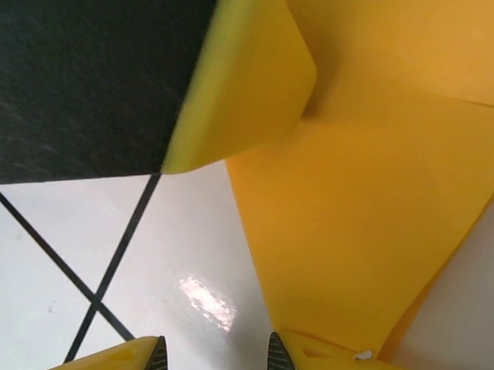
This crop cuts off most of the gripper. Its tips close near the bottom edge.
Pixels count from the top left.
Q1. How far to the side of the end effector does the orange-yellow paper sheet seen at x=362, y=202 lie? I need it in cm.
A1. 3.3 cm to the right

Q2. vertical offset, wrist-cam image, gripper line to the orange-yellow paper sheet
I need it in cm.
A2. 3.6 cm up

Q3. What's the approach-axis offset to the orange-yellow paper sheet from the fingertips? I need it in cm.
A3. 1.3 cm

